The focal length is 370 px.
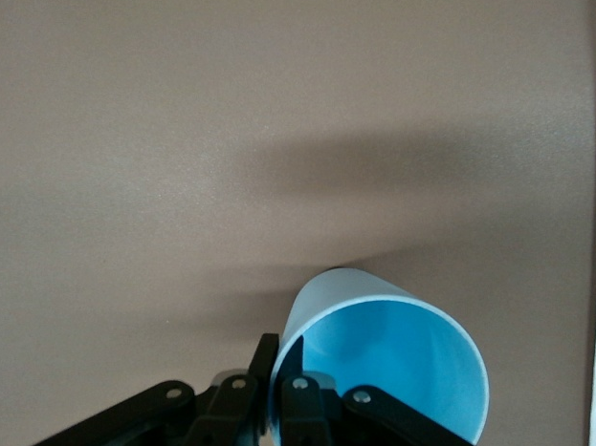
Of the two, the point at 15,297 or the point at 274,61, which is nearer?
the point at 274,61

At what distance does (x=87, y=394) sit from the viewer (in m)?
0.221

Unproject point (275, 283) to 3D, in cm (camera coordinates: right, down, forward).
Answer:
(-1.3, 3.4, 20.6)

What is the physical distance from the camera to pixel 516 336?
8.01 inches

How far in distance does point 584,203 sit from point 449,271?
0.079 m

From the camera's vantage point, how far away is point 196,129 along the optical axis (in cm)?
19.7

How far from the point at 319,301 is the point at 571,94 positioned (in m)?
0.167

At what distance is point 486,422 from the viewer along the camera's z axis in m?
0.211

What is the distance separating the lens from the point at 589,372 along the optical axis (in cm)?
20.4

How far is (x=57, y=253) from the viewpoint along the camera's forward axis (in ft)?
0.690

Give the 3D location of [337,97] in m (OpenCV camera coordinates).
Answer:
(0.020, -0.065, 0.192)

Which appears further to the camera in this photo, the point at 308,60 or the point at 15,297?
the point at 15,297

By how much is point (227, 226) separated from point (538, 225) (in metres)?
0.167

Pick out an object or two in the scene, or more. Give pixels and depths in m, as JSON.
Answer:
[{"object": "blue cup", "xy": [382, 362], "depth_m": 0.196}]

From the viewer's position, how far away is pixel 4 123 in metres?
0.202

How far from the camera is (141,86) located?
7.71 inches

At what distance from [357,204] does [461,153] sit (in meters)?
0.060
